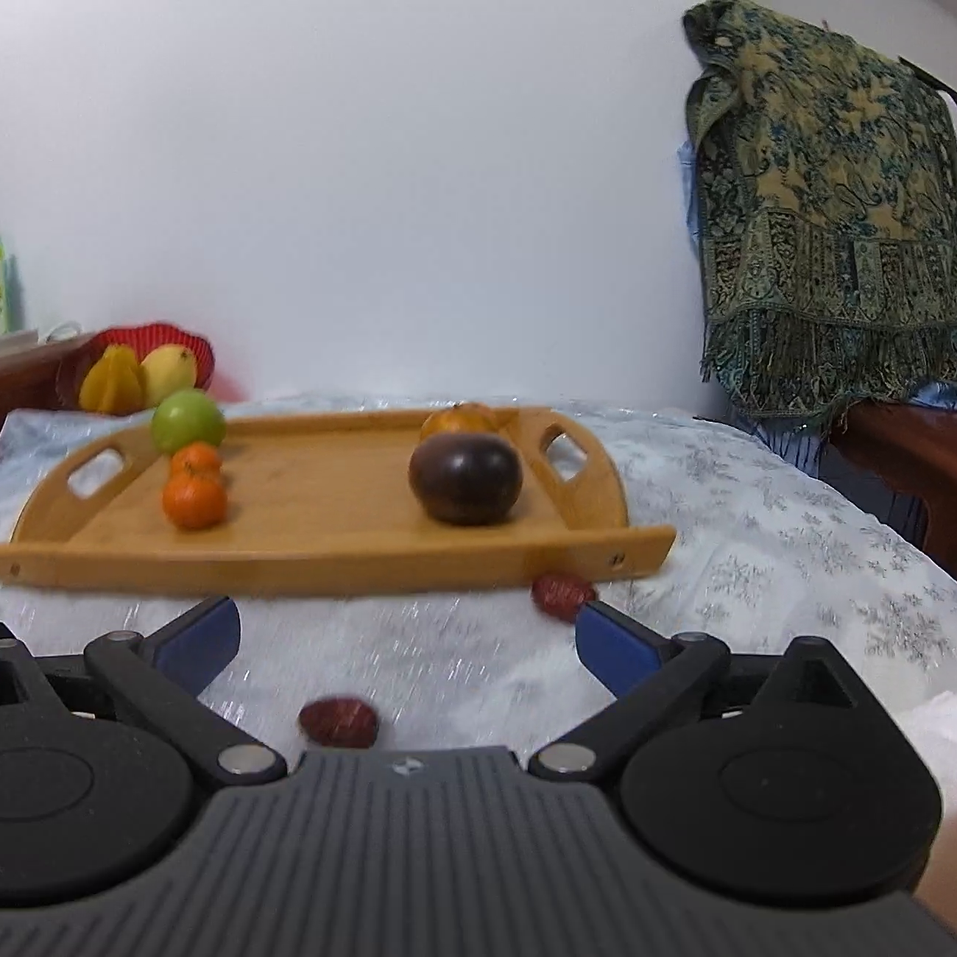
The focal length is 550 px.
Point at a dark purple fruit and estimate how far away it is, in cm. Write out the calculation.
Pixel: (467, 476)
Edges: (408, 478), (521, 478)
Size in the image = 521 - 408 = 113 px
Actual size ≈ 6.2 cm
Depth = focal length * actual size / size in the image = 550 * 6.2 / 113 = 30.2 cm
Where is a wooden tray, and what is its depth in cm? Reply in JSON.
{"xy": [324, 513], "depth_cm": 32.6}
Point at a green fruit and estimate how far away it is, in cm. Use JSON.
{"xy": [188, 417], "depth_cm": 39.1}
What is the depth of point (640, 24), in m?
0.571
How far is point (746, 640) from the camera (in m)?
0.207
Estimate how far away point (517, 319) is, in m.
0.748
